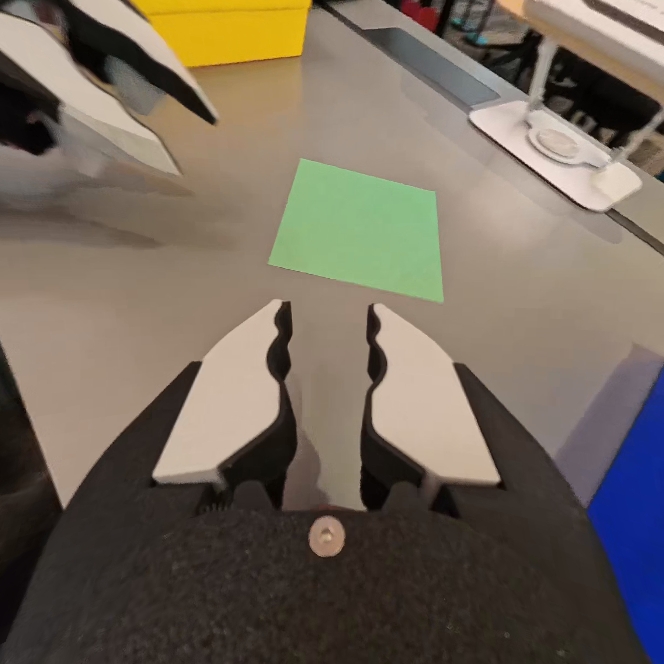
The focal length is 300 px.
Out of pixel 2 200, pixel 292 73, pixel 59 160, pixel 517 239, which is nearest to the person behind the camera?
pixel 2 200

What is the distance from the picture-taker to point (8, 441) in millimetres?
183

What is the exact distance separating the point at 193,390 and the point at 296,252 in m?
0.20

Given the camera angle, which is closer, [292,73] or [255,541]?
[255,541]

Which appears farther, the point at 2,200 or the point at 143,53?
the point at 2,200

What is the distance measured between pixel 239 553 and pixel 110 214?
0.938 feet

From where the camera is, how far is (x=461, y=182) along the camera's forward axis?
35.2cm

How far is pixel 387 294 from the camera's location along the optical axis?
0.826 ft

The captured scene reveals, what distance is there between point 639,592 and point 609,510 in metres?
0.06

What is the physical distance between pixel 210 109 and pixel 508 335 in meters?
0.29

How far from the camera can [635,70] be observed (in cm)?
27.9

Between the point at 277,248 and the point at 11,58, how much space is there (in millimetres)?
164

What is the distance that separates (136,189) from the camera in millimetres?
257

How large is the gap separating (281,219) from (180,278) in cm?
10.4

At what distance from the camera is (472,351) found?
239mm

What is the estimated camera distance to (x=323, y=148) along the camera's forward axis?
33.4 cm

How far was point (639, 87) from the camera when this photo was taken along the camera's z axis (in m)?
0.29

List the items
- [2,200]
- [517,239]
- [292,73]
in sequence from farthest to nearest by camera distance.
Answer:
[292,73], [517,239], [2,200]

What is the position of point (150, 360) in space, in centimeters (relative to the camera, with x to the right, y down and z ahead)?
(-11.7, 1.8, 19.1)

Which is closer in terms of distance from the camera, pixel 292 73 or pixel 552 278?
pixel 552 278

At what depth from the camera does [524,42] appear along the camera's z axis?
2.08 meters

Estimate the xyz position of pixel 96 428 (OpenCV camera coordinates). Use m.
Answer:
(-0.134, 0.054, 0.168)

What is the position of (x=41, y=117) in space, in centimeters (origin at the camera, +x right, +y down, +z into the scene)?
(-16.1, -11.9, 16.2)
